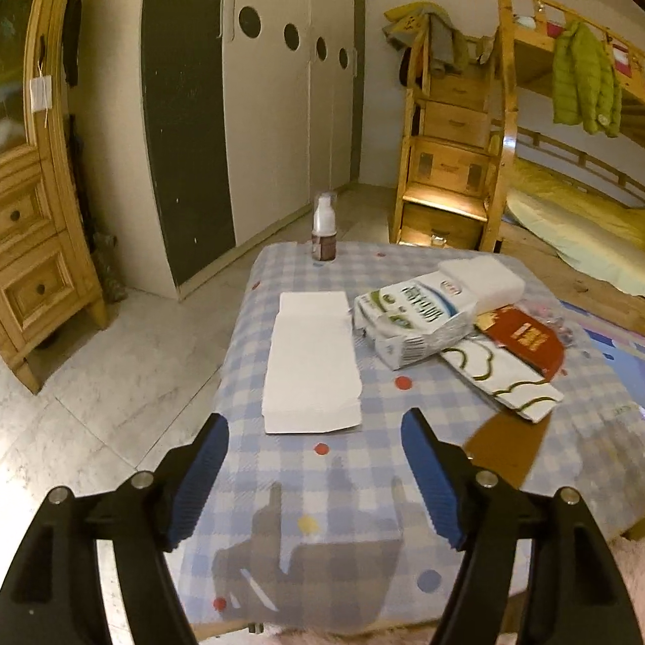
Operator: Suppose the white foam block at (487, 278) gets bumped rightward in the photo. Does that move it toward the centre?
Robot: no
Operator: If the white foam block at (487, 278) were knocked straight sideways toward the farther of the photo's left and right edges, which edge would it head for, right or left?
Robot: left
Operator: To correct an aim that landed on the red packet at (525, 337) when the small bottle at (324, 228) was the target, which way in the image should it move, right or left?
Robot: left
Operator: If this photo were flipped upside down, would the red packet at (525, 337) appear above the small bottle at (324, 228)?
Robot: yes
